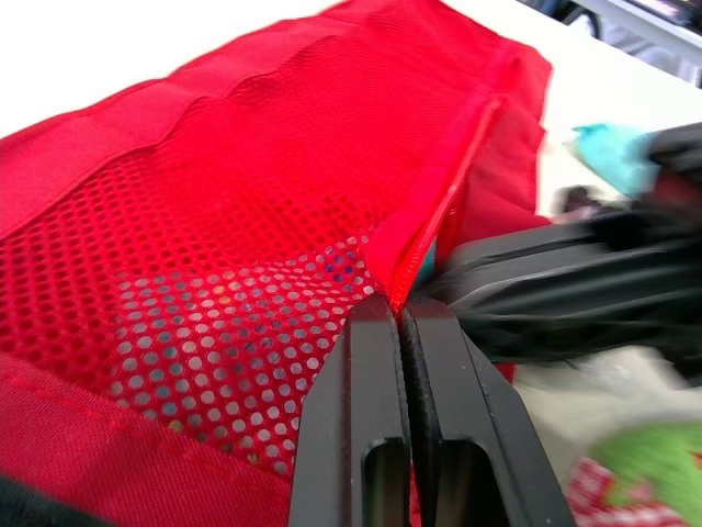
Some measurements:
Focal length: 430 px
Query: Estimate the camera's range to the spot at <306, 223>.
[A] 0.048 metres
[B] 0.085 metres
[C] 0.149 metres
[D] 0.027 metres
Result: C
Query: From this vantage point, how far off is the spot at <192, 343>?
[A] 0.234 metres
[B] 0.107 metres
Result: B
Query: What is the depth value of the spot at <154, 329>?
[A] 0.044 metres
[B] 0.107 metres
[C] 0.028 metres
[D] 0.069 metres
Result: B
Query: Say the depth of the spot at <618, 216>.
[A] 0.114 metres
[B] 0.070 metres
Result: A
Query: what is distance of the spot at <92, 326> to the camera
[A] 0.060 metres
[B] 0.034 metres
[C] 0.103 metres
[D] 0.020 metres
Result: C
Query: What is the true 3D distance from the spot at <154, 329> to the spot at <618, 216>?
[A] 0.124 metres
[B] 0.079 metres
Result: A
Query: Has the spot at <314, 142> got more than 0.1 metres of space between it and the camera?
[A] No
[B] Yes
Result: B
